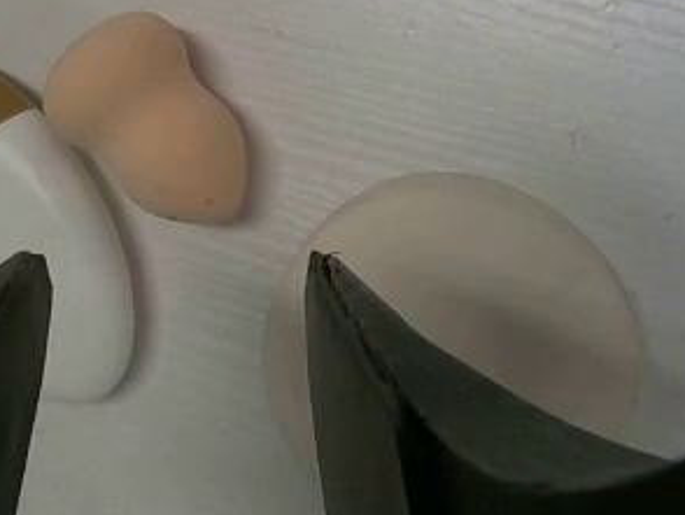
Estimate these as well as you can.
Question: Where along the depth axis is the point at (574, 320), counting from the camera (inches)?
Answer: 8.5 inches.

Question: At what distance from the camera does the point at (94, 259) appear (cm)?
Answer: 23.5 centimetres.

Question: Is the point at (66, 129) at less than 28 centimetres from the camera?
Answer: Yes.

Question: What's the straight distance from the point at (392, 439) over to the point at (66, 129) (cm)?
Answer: 15.9 centimetres.

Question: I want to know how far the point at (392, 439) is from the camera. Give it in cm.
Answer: 8.4 centimetres.

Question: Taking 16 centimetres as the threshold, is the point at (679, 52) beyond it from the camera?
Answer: Yes.

